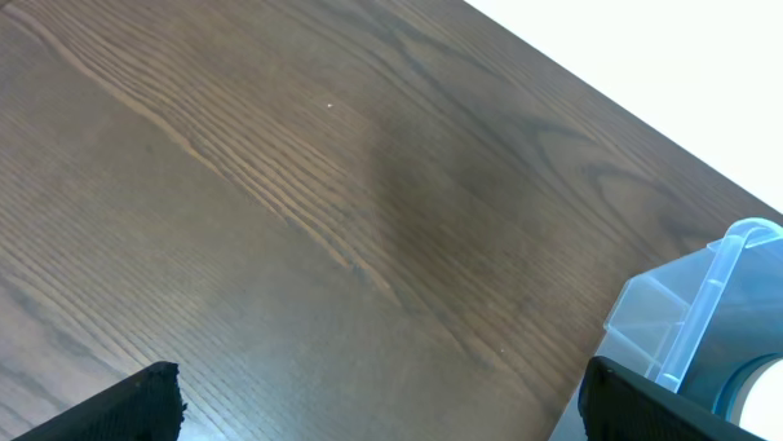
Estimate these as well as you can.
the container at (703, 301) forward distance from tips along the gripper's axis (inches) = 7
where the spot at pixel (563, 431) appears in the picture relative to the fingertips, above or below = below
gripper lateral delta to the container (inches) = 9 to the right
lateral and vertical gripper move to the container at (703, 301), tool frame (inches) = 9 to the right / 4 down
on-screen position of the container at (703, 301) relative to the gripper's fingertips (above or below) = above
